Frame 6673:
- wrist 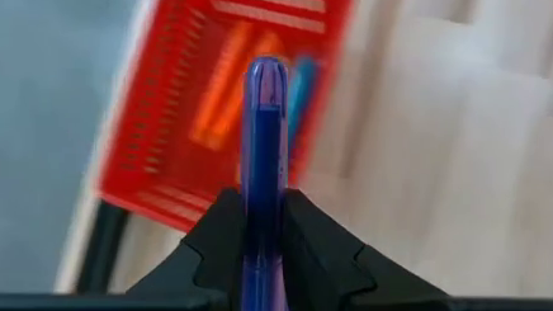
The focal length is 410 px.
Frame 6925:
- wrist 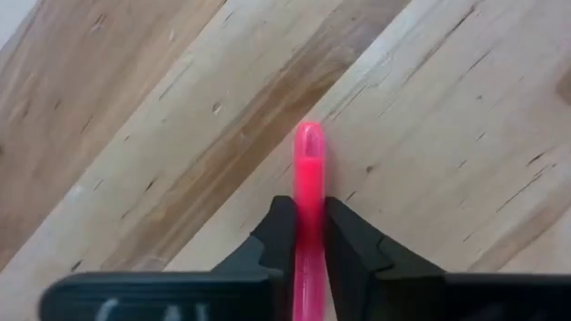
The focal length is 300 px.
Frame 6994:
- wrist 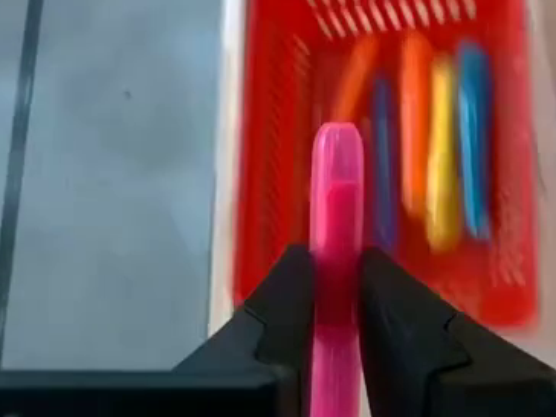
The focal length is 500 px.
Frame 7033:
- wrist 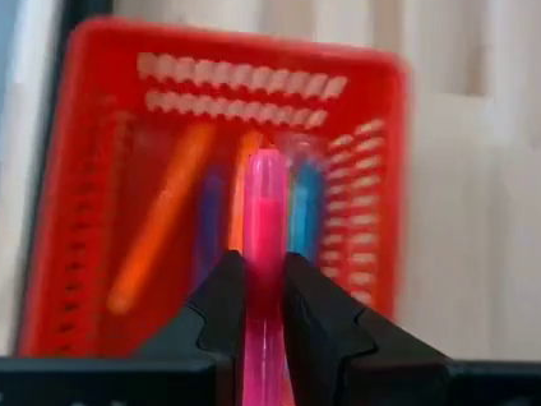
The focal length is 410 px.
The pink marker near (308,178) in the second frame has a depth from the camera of 4.0 in.
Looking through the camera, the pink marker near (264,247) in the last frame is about 3.9 in away.
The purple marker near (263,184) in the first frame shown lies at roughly 3.7 in from the camera.
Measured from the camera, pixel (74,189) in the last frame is 5.5 in away.
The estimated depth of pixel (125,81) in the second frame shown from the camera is 4.2 in.
